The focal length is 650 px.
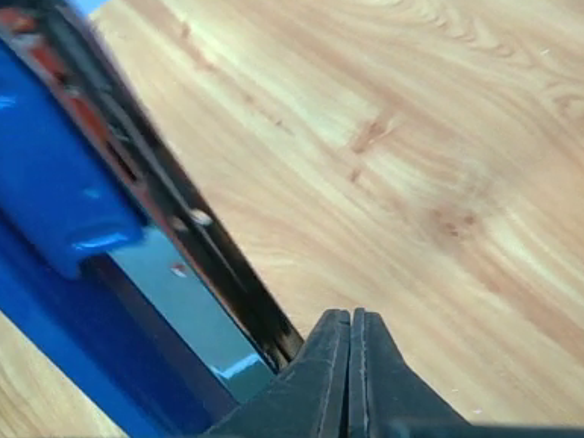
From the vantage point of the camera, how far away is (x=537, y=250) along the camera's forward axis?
0.322 m

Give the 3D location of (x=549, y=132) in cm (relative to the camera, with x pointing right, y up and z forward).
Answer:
(14.6, 4.9, 35.9)

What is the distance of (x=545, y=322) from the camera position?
300mm

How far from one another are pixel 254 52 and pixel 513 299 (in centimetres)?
27.8

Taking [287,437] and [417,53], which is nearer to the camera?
[287,437]

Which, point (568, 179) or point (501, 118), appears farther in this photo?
point (501, 118)

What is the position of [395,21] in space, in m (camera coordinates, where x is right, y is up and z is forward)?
(0.073, 0.137, 0.456)

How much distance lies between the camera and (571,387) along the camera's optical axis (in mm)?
279

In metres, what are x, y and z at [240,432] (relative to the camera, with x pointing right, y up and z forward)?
(-0.006, -0.027, 0.081)

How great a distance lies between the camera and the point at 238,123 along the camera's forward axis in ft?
1.492

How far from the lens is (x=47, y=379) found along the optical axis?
391 mm

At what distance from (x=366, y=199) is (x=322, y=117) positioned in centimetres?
7.8

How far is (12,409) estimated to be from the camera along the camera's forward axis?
0.387m

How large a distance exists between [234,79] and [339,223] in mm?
162

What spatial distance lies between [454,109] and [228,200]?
0.496 ft

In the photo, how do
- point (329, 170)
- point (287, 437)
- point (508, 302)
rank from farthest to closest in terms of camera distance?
point (329, 170), point (508, 302), point (287, 437)

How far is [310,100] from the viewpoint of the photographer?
17.40 inches

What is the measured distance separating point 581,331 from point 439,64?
0.202m

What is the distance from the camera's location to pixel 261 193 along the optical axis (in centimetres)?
41.2

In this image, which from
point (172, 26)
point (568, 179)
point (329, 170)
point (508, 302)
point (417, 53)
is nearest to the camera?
point (508, 302)

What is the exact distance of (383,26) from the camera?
0.458 metres

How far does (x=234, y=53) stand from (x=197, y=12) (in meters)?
0.072

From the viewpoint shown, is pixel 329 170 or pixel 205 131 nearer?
pixel 329 170
